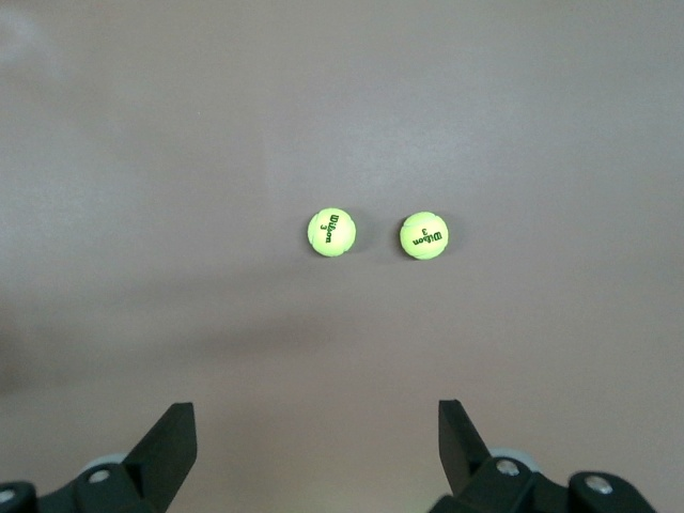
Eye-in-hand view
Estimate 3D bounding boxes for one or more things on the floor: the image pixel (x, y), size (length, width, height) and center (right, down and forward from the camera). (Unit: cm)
yellow tennis ball: [423, 235], [6.4, 6.2, 6.0], [11.6, -3.2, 60.0] cm

